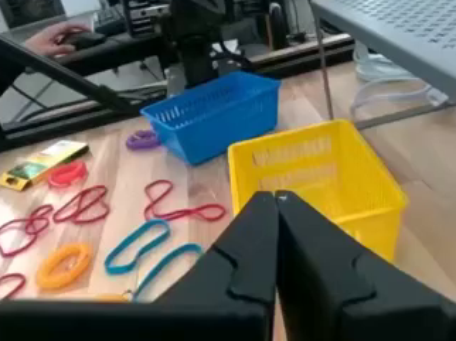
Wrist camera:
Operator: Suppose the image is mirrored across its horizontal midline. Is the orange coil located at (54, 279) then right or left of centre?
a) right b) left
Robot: b) left
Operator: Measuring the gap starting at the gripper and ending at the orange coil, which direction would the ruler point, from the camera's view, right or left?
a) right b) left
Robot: b) left
